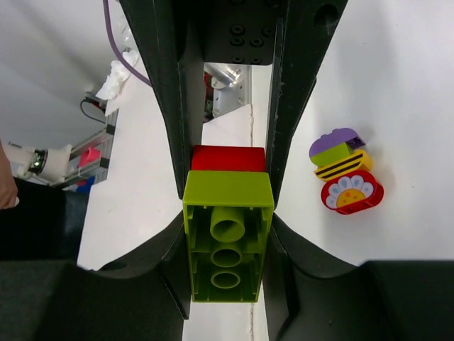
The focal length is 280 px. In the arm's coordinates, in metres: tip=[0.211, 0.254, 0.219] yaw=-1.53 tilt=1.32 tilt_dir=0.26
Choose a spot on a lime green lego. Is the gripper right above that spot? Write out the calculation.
Lime green lego: pixel (228, 205)
Going straight down, the gripper lands at: (360, 251)
Error right in the image ≈ 0.034 m (measured in the arm's xy plane; from this camera angle, the point appears left of the landing spot)
Error up in the image ≈ -0.010 m (measured in the arm's xy plane; from this camera angle, the point appears above the landing spot)
Image right, in the arm's axes = (cos(yaw), sin(yaw)) = (cos(-1.53), sin(-1.53)) = (0.041, -0.999)
Image up, in the arm's axes = (-sin(yaw), cos(yaw)) = (0.999, 0.041)
Move = error right * image right + error up * image up = 0.034 * (0.041, -0.999) + (-0.010) * (0.999, 0.041) = (-0.009, -0.034) m
New position = tip + move = (0.211, 0.254) + (-0.009, -0.034) = (0.202, 0.220) m
Length of the move = sqrt((-0.009)^2 + (-0.034)^2) = 0.035 m
Lined up (within 0.02 m)? 0.035 >= 0.02, so no
